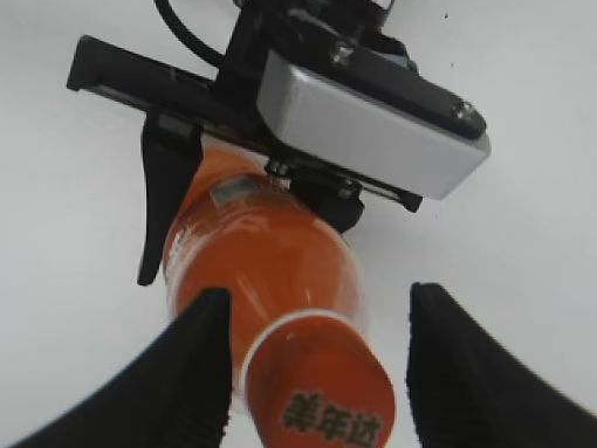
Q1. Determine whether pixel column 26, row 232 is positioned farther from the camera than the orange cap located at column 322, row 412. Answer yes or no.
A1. Yes.

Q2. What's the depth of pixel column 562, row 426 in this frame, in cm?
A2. Roughly 7.0 cm.

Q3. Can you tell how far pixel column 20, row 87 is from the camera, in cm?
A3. Roughly 31.0 cm.

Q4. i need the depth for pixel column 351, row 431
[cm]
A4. Roughly 10.5 cm.

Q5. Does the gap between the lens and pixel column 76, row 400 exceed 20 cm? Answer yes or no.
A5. Yes.

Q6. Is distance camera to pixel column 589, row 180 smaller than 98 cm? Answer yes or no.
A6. Yes.

